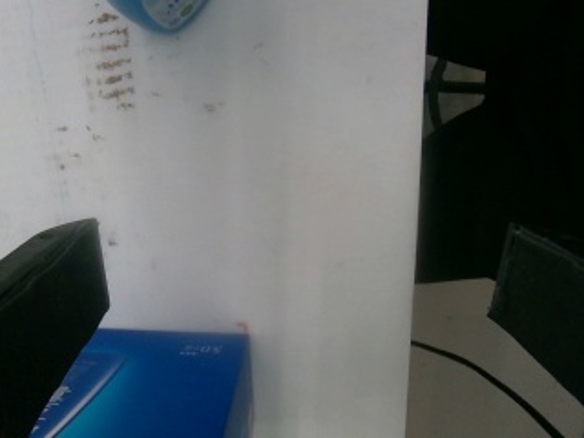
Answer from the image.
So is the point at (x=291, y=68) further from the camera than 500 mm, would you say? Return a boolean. false
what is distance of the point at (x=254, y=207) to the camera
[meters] 0.326 m
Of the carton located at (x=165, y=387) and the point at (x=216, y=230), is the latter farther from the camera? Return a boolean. true
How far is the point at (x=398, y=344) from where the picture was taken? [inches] 13.8 in
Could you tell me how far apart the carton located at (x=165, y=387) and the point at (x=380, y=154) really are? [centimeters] 23.7 cm
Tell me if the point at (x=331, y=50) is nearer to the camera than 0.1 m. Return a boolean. false
